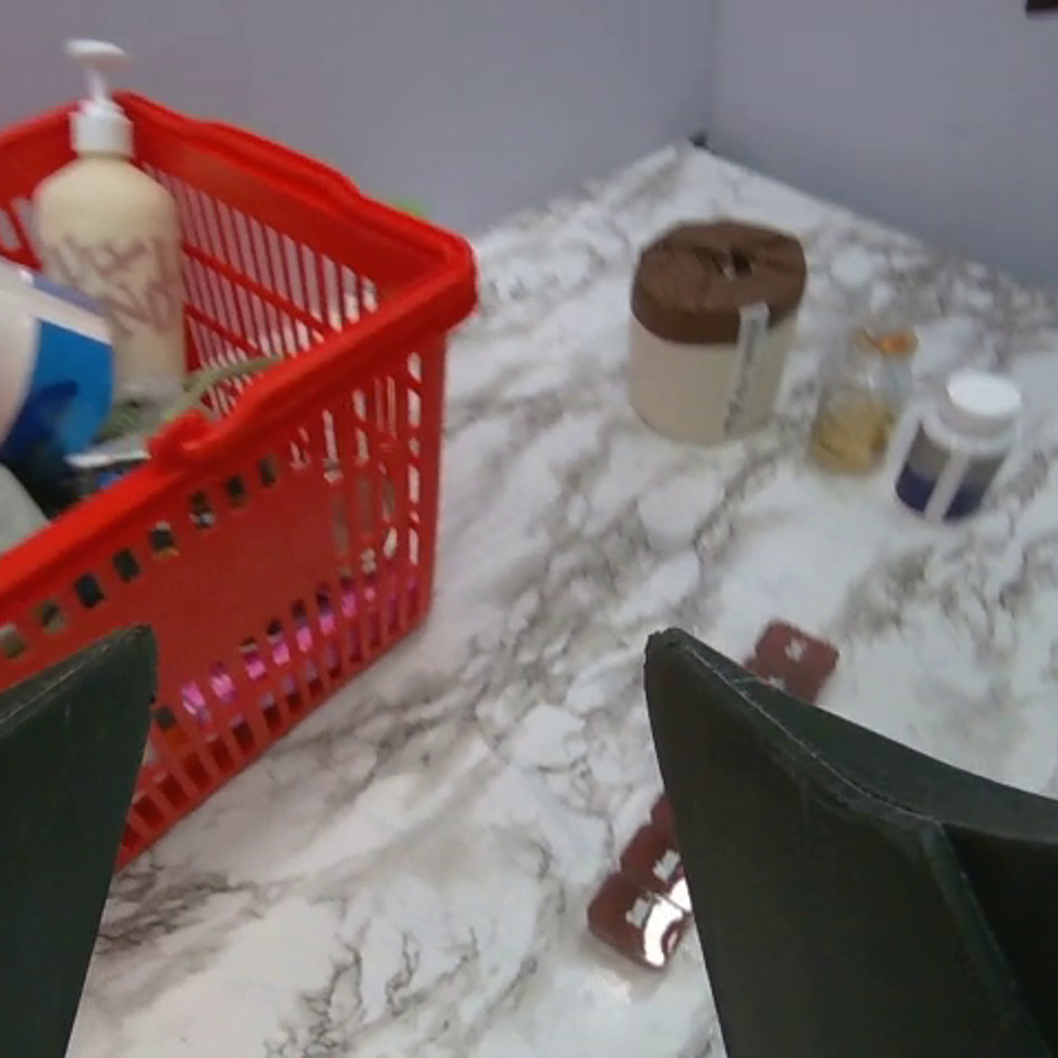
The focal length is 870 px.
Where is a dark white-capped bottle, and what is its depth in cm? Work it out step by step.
Position in the image: (966, 435)
Endpoints: (921, 513), (999, 375)
Apparent size = sqrt((999 - 921)^2 + (513 - 375)^2) = 159 px
Actual size ≈ 9.0 cm
Distance = focal length * actual size / apparent size = 870 * 9.0 / 159 = 49.2 cm
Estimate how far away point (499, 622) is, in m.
0.523
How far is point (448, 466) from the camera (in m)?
0.617
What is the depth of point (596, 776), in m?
0.452
